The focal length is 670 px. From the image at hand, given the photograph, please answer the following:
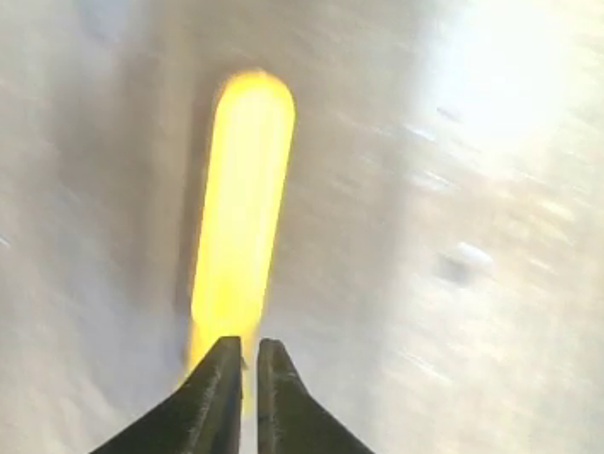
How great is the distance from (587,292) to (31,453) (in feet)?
0.52

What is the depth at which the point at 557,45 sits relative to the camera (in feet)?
0.51

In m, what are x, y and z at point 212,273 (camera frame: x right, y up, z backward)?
(-0.021, -0.011, -0.154)

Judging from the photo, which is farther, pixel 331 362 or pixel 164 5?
pixel 331 362

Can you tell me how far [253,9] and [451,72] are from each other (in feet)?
0.15

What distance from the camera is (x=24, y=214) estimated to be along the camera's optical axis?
0.519ft

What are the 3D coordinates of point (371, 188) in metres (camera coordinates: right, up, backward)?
(0.017, 0.009, -0.163)

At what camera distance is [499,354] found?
182 mm

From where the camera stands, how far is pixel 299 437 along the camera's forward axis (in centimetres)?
8.8

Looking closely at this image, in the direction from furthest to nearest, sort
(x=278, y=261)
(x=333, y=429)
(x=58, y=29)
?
(x=278, y=261) → (x=58, y=29) → (x=333, y=429)

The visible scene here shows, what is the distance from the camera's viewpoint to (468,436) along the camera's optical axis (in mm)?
191

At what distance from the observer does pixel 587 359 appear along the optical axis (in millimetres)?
185

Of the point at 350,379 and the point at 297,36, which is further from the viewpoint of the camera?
the point at 350,379

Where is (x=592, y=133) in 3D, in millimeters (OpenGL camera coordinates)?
(70, 22, -164)

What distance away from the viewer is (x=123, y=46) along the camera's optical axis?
14.8cm

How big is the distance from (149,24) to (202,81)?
0.02 m

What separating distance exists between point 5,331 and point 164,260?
4.6 cm

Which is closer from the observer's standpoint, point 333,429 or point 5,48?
point 333,429

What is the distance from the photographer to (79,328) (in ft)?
0.56

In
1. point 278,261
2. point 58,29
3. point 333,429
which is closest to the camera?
point 333,429

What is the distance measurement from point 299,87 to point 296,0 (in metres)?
0.02

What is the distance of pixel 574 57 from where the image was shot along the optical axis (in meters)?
0.16
